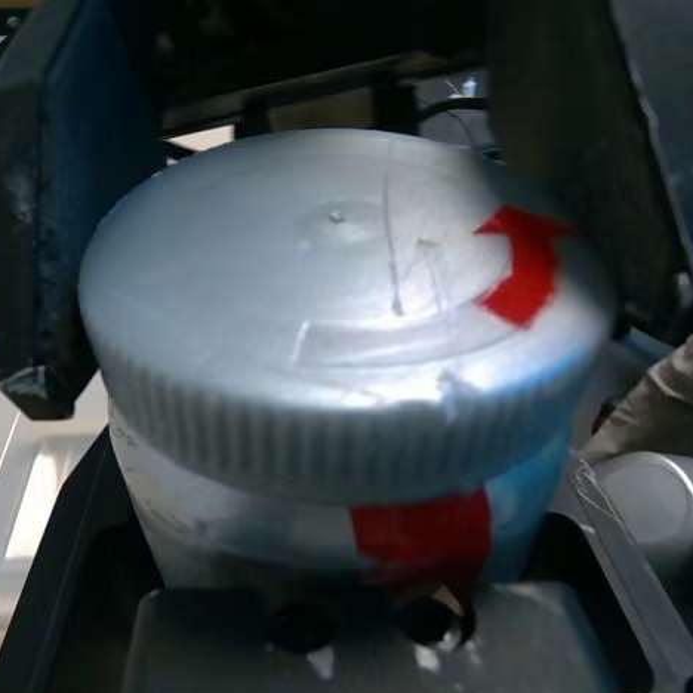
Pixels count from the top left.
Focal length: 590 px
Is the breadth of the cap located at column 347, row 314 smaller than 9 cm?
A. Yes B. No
A.
